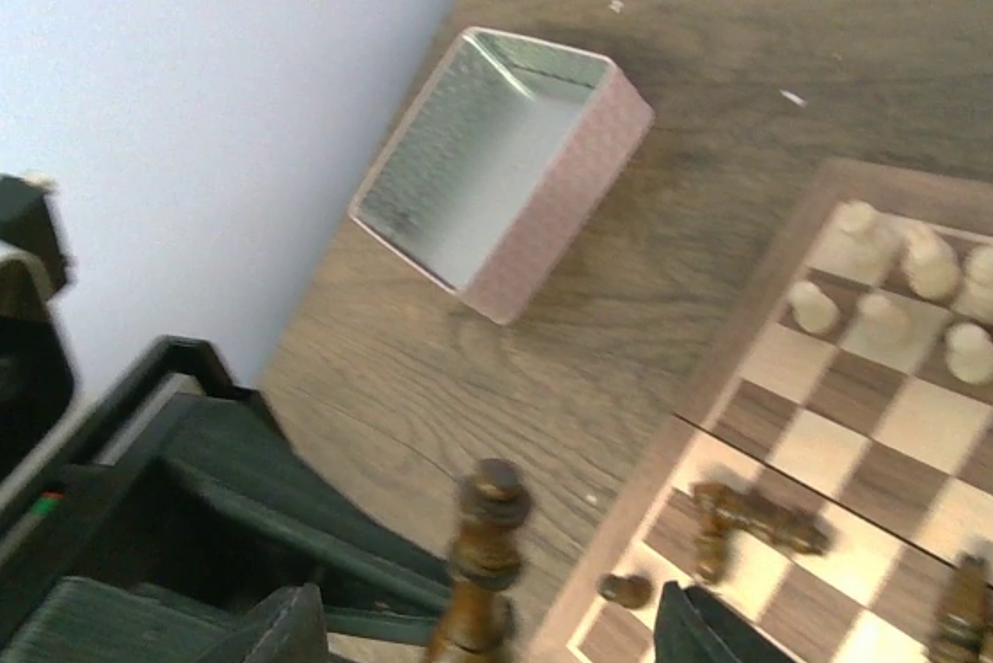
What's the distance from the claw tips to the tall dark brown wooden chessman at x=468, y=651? 28 millimeters
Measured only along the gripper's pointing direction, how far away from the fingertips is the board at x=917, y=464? 153 millimeters
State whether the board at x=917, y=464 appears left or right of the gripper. right
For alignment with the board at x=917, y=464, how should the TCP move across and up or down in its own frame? 163 millimeters to the right, 69 millimeters down
